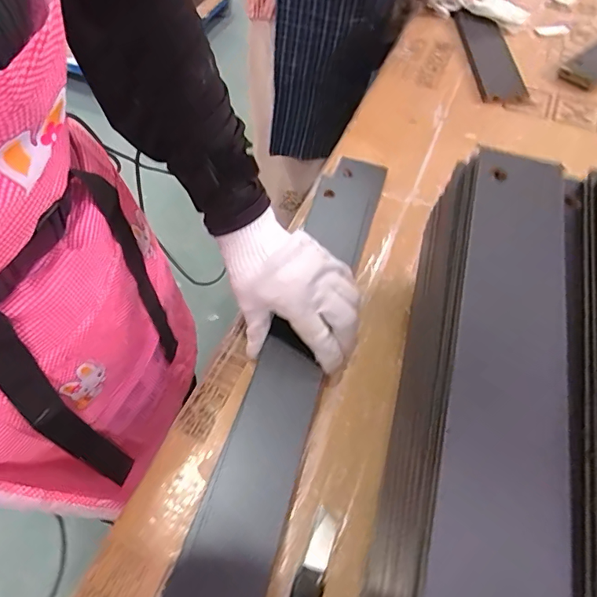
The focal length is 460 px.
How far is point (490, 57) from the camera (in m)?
0.686
